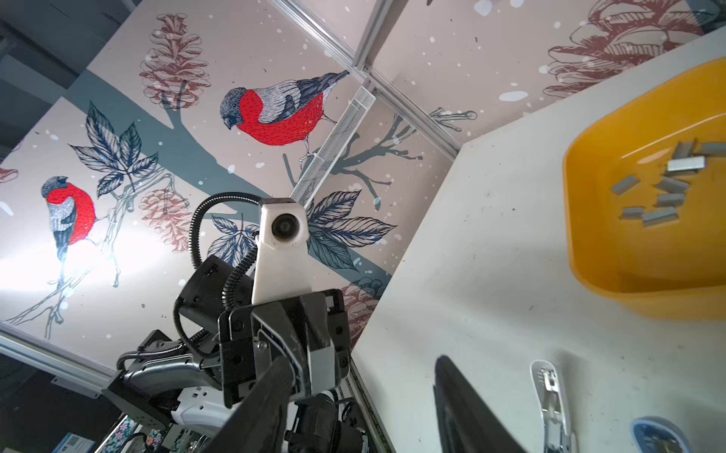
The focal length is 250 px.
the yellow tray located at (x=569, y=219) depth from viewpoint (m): 0.30
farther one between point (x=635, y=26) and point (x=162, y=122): point (x=162, y=122)
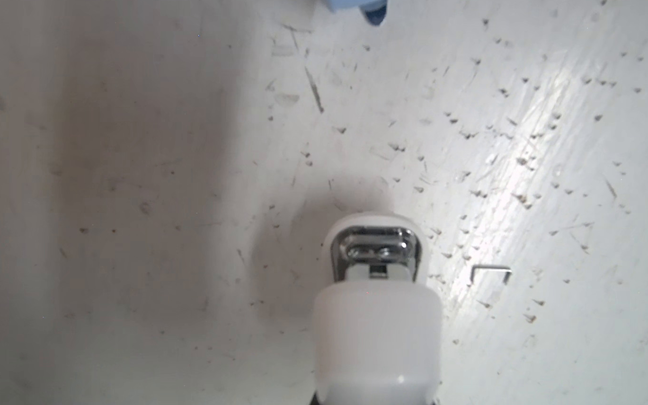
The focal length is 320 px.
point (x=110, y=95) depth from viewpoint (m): 0.11
